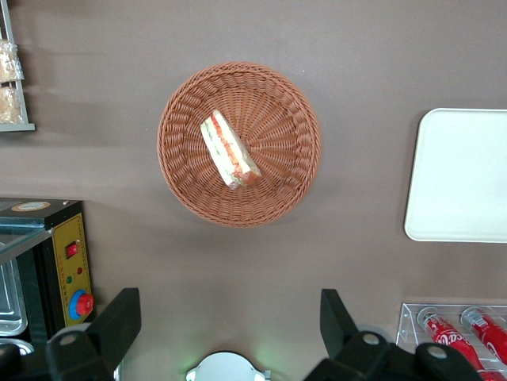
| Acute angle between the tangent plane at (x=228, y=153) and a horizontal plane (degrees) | 39 |
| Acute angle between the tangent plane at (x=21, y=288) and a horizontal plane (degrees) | 25 |
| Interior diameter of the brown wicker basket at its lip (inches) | 10.9 |
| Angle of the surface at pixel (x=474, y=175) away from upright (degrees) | 90 |
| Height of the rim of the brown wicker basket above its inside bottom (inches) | 1.8 |
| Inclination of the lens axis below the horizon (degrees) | 76 |
